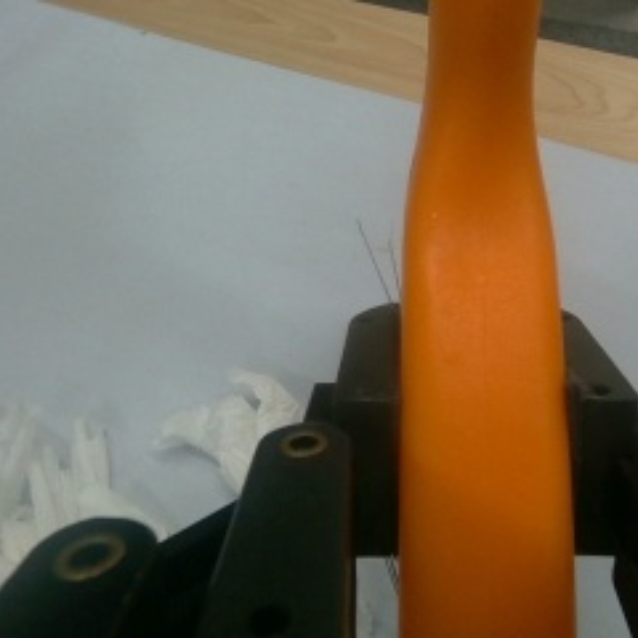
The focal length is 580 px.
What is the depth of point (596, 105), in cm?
28.2
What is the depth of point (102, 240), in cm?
24.0
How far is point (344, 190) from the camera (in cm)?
24.2
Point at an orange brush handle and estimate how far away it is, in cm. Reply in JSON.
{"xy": [485, 551], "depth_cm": 6.9}
